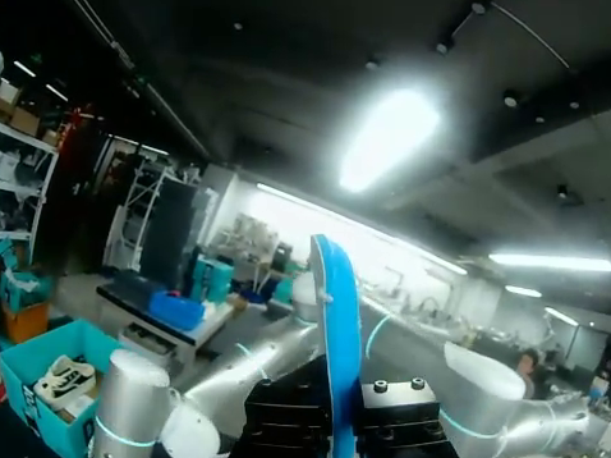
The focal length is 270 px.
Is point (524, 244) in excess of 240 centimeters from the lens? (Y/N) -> Y
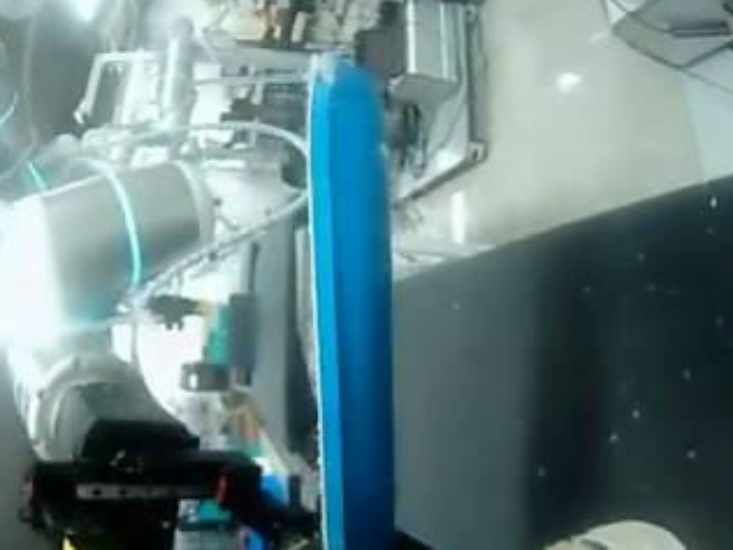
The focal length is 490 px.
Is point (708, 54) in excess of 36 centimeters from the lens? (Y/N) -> Y
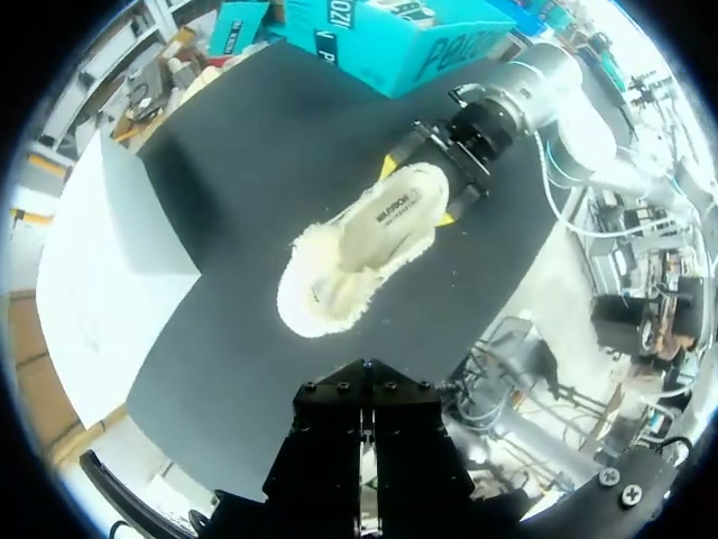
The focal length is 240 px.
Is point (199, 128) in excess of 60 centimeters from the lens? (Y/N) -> N
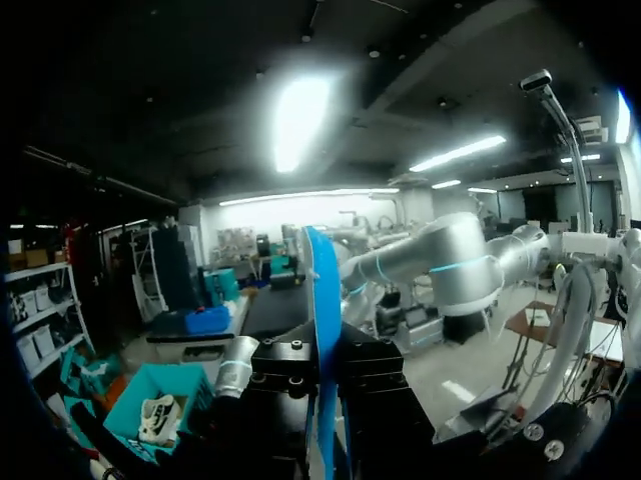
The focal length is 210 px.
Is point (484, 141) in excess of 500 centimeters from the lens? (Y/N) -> N
